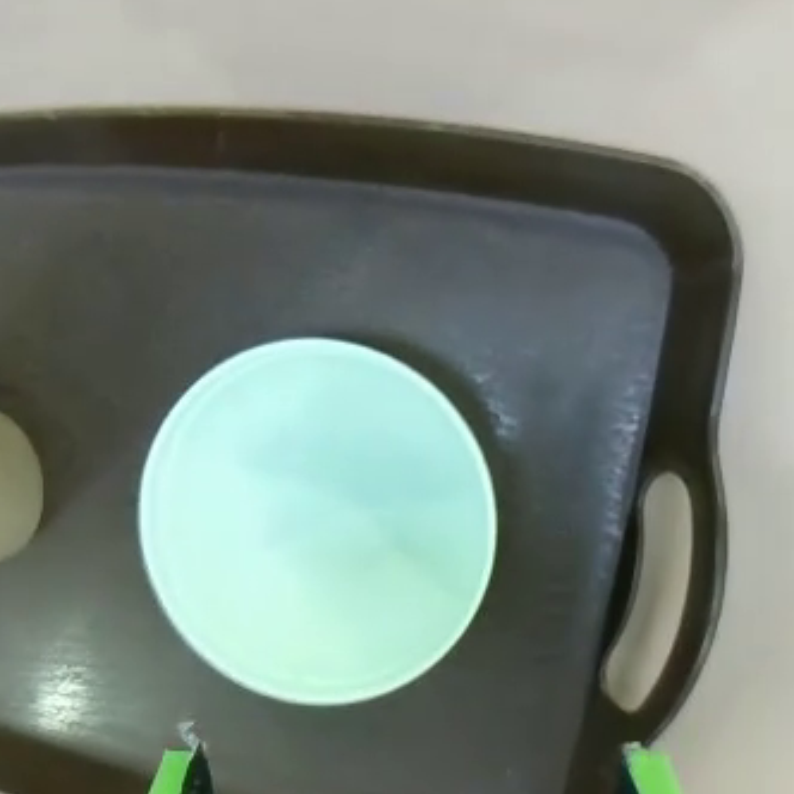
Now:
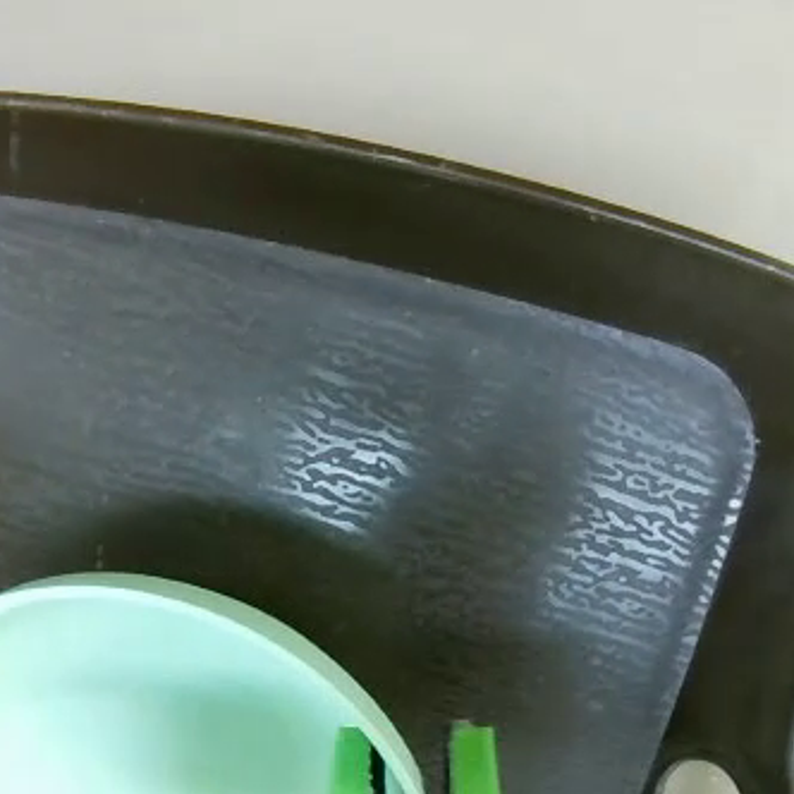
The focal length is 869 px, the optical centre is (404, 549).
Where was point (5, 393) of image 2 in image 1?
[219, 283]
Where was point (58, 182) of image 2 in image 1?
[246, 159]
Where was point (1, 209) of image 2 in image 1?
[210, 177]
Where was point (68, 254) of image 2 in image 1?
[254, 200]
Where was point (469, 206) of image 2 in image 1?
[476, 148]
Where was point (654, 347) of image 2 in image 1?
[598, 221]
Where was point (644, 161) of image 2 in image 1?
[584, 116]
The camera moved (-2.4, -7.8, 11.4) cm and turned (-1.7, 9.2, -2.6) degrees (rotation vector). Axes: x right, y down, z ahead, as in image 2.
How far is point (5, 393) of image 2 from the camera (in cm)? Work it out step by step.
Same point in image 1: (219, 283)
Lens distortion: too large to triangulate
Depth ≈ 17.9 cm
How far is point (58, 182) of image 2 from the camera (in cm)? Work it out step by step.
Same point in image 1: (246, 159)
Lens distortion: too large to triangulate
Depth ≈ 16.2 cm
